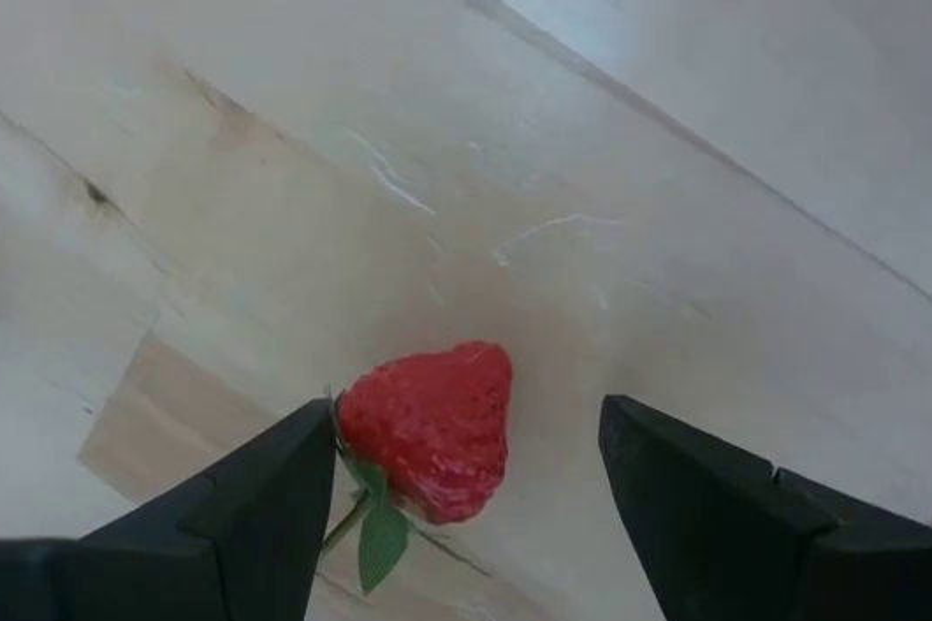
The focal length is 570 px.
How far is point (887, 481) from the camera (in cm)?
10.9
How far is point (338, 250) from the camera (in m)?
0.117
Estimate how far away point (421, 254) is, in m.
0.115
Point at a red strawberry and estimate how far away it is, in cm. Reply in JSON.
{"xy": [422, 410], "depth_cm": 9.6}
